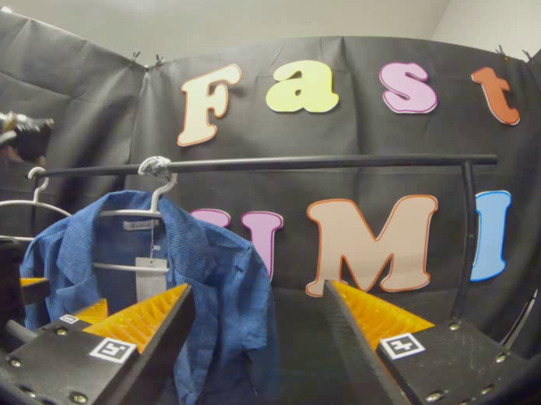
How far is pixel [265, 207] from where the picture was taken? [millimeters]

around 696 millimetres

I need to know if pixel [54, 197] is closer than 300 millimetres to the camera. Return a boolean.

false

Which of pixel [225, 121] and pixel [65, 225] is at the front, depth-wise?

pixel [65, 225]

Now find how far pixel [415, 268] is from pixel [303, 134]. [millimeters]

around 554 millimetres

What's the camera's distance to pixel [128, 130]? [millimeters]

around 847 millimetres

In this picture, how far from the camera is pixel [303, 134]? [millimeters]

around 728 millimetres

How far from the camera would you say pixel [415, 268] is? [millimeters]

around 579 millimetres

